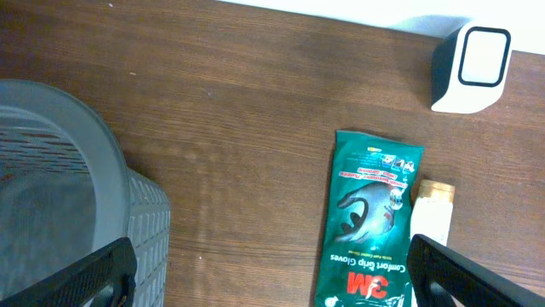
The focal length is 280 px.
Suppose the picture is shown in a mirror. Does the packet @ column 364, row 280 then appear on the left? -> yes
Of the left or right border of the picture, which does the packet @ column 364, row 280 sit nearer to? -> right
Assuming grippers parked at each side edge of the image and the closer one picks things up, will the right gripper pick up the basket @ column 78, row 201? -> no
